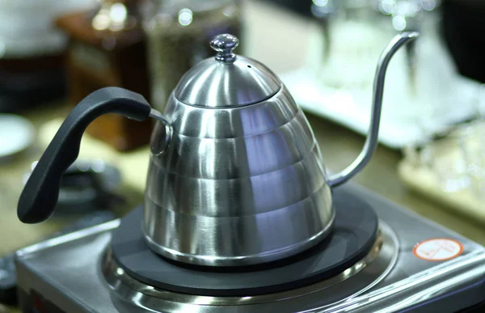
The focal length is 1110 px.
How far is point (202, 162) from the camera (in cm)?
82.6
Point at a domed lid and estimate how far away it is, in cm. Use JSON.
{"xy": [226, 78], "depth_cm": 83.9}
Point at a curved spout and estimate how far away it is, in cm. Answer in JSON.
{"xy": [375, 111], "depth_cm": 89.7}
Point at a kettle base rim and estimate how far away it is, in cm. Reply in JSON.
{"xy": [240, 258], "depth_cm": 83.2}
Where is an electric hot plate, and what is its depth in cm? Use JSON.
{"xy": [261, 275], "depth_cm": 83.9}
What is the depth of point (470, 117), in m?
1.34
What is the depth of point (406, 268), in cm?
87.2
